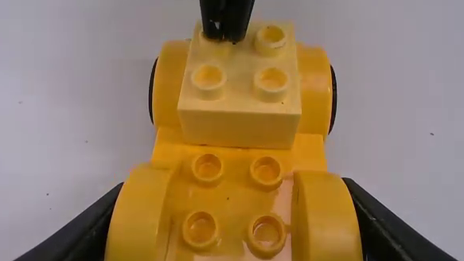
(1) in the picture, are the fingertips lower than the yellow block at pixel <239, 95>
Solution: yes
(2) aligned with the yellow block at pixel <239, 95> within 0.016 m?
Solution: no
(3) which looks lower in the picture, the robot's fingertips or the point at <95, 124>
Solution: the robot's fingertips
